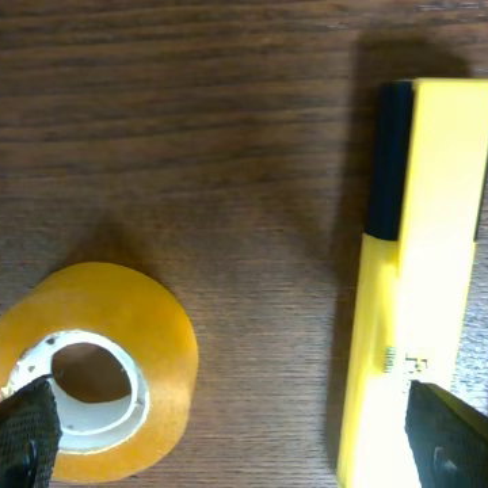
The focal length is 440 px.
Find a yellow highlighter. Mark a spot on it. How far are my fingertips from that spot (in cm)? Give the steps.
Where the fingertips would meet: at (235, 403), depth ~ 9.5 cm
Yellow highlighter: at (437, 113), depth ~ 8.7 cm
Ahead = object depth - fingertip depth = 8.7 - 9.5 = -0.8 cm
Right of the fingertips ~ 4.0 cm
Down from the fingertips ~ -6.0 cm
Distance = sqrt(ahead**2 + right**2 + down**2) = sqrt((-0.8)**2 + 4.0**2 + (-6.0)**2) = 7.3 cm
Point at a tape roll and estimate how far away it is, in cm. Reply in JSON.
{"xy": [99, 305], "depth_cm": 10.2}
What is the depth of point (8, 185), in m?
0.111
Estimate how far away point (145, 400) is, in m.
0.108
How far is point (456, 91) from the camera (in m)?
0.086
